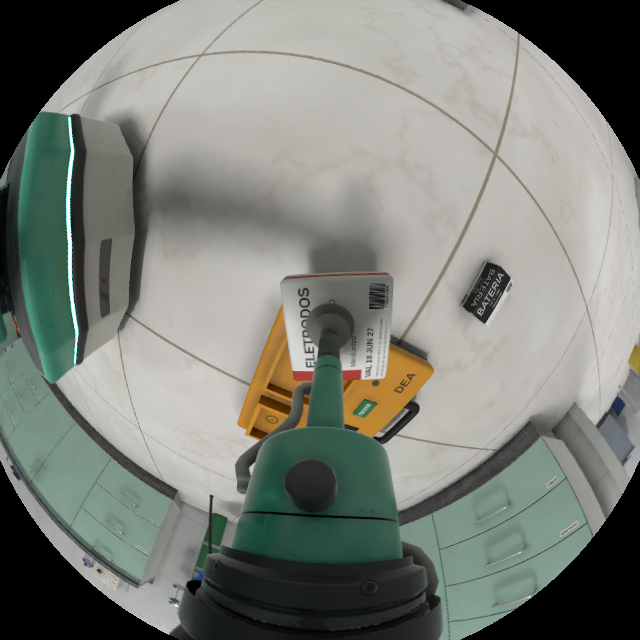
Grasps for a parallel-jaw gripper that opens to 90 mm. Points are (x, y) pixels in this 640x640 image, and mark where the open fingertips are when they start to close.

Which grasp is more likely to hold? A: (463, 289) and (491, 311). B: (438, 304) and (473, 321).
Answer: A

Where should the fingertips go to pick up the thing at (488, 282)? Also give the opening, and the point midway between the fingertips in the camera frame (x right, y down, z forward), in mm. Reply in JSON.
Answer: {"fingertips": [[458, 298], [480, 325]], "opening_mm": 78, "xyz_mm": [250, -12, 287]}

